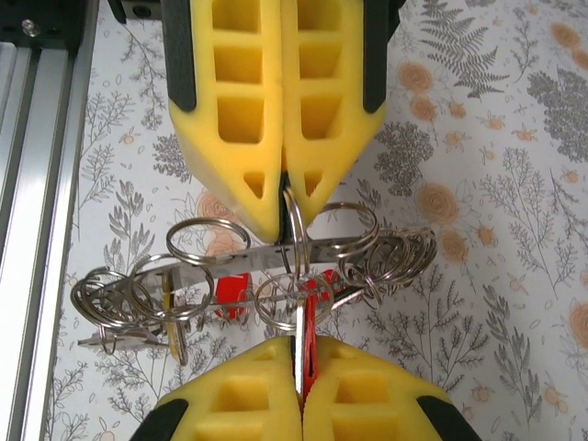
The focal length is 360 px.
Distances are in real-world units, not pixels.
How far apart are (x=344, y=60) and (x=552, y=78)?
463 mm

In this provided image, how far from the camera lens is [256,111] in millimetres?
83

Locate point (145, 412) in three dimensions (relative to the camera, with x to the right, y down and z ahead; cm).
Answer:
(-10.1, 12.8, 23.7)

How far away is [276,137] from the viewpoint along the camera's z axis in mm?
82

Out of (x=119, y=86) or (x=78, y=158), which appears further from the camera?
(x=119, y=86)

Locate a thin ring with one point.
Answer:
[294, 229]

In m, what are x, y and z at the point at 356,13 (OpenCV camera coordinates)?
(0.014, -0.048, 0.083)

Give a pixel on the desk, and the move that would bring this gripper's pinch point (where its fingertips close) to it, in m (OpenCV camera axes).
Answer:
(514,185), offset (0.216, -0.071, 0.261)

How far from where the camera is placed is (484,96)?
0.391 m

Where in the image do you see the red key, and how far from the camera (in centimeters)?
[309, 325], 7.6 centimeters

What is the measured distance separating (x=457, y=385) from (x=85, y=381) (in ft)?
0.884

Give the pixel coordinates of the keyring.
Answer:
[240, 262]

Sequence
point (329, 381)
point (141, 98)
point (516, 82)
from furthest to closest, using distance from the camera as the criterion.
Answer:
point (516, 82) → point (141, 98) → point (329, 381)

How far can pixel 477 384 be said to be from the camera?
27.9 centimetres

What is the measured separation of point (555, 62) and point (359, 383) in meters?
0.520

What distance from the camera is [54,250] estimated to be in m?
0.264

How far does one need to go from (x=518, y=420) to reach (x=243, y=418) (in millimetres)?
307

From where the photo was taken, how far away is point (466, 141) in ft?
1.195

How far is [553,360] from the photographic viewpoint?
0.296 meters

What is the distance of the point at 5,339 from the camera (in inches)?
9.41

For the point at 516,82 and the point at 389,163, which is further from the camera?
the point at 516,82
